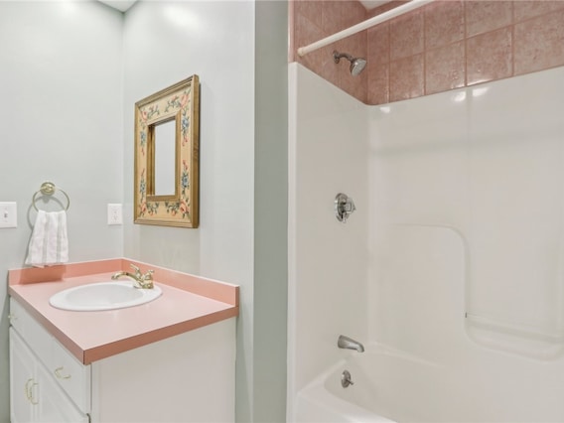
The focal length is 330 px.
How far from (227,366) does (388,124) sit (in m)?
1.46

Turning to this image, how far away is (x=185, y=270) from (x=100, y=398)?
637 mm

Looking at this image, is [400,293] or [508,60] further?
[400,293]

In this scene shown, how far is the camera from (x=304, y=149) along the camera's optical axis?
4.55 feet

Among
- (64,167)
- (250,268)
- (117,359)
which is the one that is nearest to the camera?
(117,359)

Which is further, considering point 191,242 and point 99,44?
point 99,44

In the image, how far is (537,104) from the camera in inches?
55.3

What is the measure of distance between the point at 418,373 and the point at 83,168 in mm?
2101

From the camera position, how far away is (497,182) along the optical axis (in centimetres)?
151

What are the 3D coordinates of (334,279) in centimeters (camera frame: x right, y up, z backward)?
(25, -33, -158)

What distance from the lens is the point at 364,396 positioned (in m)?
1.65

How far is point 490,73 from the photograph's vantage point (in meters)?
1.53

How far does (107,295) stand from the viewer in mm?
1582

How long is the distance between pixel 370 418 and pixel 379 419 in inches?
1.2

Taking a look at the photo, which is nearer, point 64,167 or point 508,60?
point 508,60

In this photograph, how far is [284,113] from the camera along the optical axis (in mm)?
1341

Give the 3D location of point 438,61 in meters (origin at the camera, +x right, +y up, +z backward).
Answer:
(0.81, 0.78, -1.68)

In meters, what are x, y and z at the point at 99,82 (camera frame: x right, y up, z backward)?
(-1.04, 0.73, -1.88)

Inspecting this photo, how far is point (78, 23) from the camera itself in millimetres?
1793

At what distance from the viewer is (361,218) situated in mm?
1827

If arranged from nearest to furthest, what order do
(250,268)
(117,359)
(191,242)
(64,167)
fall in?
(117,359) → (250,268) → (191,242) → (64,167)

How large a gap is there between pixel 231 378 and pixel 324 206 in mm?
811

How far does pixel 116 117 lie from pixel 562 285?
240cm
